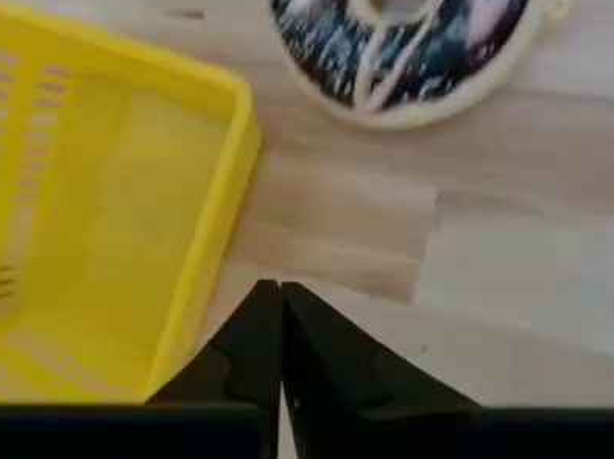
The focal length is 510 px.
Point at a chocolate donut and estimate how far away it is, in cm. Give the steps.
Location: (396, 70)
Edge pixels: (278, 30), (536, 30)
Apparent span = 536 − 278 = 258 px
Real span ≈ 7.4 cm
Depth = focal length × real span / apparent span = 510 × 7.4 / 258 = 14.6 cm
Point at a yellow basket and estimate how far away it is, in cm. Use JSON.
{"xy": [95, 143], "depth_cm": 22.3}
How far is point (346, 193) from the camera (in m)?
0.19
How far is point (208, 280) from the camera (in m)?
0.20
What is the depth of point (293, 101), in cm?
19.1
